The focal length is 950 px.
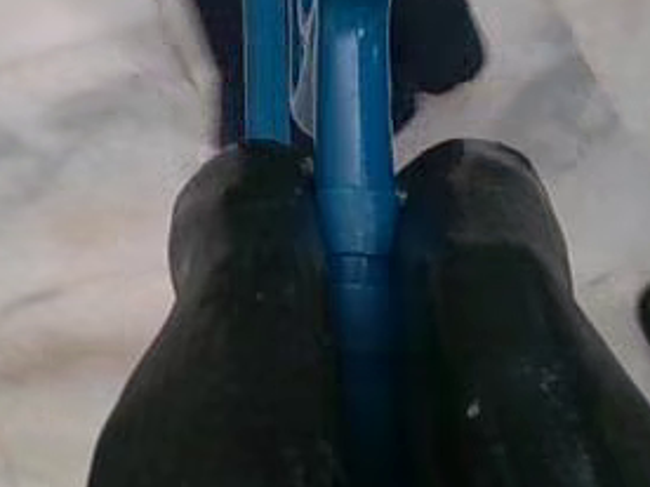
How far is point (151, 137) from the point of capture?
0.807 metres

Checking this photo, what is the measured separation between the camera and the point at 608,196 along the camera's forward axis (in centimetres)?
76.2

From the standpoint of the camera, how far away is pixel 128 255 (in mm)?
791

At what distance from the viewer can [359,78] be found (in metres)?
0.087

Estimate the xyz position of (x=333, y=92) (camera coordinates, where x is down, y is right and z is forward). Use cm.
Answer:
(-1.4, 0.1, 8.8)

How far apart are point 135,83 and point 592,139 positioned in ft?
1.273

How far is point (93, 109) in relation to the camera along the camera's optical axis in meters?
0.814

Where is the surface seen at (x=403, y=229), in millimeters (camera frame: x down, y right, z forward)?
(-1, 7, 87)

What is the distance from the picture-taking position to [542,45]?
31.07 inches

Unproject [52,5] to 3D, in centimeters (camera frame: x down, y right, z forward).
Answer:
(-21.5, -24.7, 83.1)

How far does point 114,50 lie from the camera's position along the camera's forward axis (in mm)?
822

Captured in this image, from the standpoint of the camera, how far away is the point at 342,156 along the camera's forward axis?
3.45 inches

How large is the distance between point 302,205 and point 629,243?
0.708m

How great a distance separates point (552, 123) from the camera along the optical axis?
77.6 cm

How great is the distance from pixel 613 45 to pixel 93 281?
475 millimetres

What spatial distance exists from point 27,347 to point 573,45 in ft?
1.702

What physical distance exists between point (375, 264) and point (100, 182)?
29.41 inches
